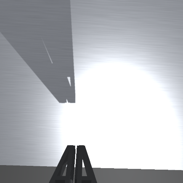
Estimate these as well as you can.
Measured from the camera, the spot at pixel (31, 96) is 5 inches away.
In camera coordinates, the spot at pixel (113, 114) has a depth of 5 inches.
The camera sees the spot at pixel (151, 64) at a depth of 4 inches.
The spot at pixel (7, 38) and the spot at pixel (99, 127) sit about 3 inches from each other.
The distance separating the spot at pixel (50, 177) and the spot at pixel (151, 64) is roughly 5 inches.
In camera coordinates, the spot at pixel (160, 68) has a depth of 4 inches.
Relative to the camera, the spot at pixel (7, 38) sits at a depth of 4 inches.
